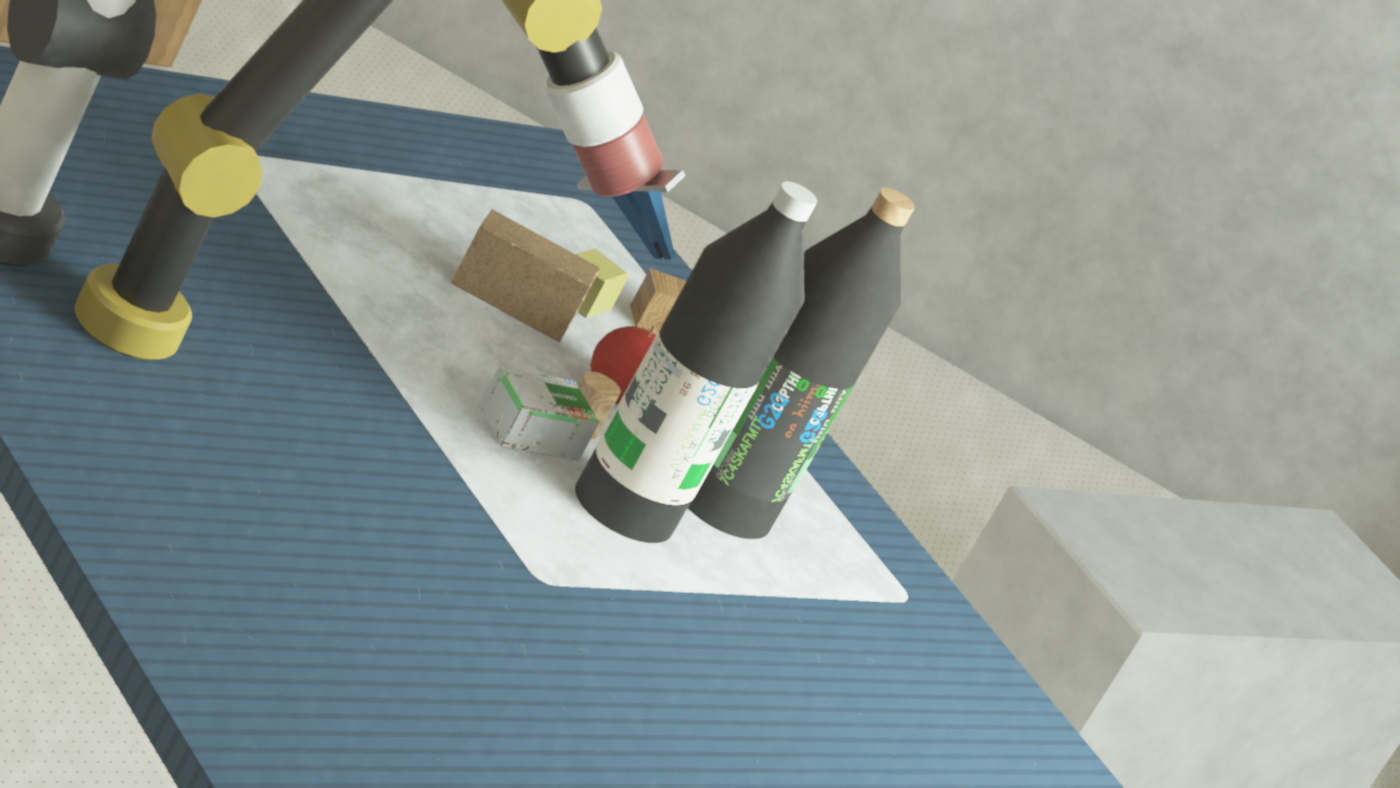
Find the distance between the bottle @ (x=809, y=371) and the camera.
It's 297 centimetres away.
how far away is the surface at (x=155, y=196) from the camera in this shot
Looks like 280 centimetres.
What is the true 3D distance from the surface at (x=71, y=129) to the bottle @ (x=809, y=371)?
It's about 61 centimetres.
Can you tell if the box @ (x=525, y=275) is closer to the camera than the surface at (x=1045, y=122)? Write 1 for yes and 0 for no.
1
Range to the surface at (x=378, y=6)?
The camera is 275 centimetres from the surface at (x=378, y=6).
